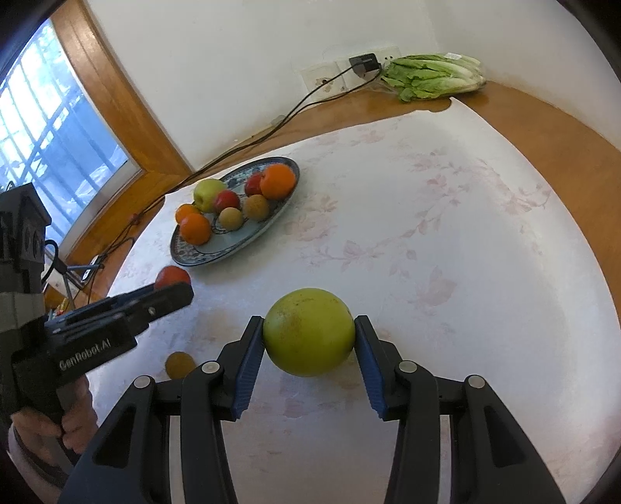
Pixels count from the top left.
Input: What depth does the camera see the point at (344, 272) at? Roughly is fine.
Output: 163 mm
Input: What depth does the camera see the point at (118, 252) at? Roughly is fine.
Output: 438 mm
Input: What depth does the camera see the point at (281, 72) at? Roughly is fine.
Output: 407 mm
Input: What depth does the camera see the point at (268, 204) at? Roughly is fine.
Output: 218 mm
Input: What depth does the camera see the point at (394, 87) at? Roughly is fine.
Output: 340 mm
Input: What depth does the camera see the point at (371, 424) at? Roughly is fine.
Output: 99 mm
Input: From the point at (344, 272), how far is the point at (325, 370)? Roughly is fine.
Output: 76 mm
